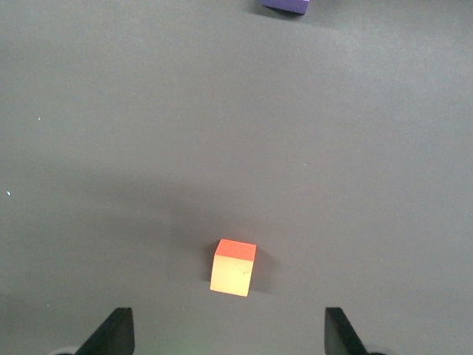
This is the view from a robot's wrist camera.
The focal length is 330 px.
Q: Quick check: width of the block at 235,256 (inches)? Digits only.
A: 2.3
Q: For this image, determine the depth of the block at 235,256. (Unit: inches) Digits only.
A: 19.5
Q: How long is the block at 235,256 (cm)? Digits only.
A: 8.3
